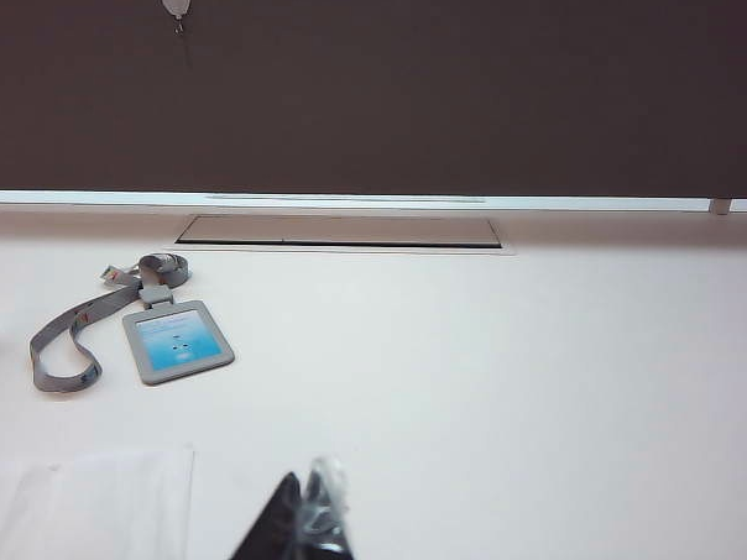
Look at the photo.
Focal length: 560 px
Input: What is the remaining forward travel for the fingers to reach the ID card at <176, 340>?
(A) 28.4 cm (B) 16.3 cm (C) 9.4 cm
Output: A
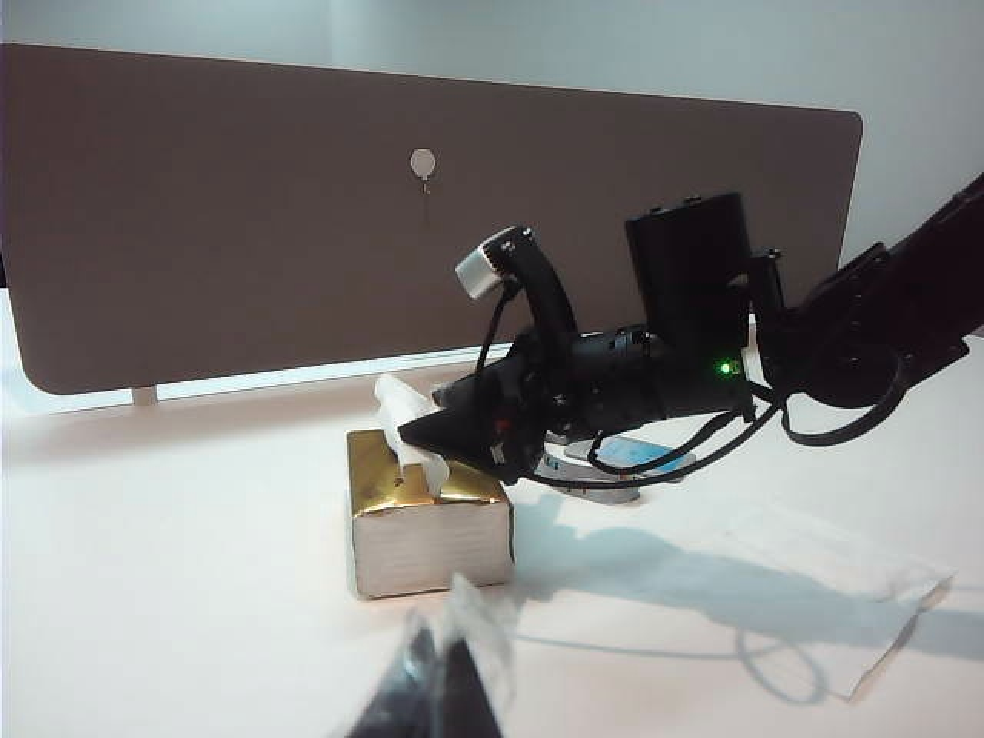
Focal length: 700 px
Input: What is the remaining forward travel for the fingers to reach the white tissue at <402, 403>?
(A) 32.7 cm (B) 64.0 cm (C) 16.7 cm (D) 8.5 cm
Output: A
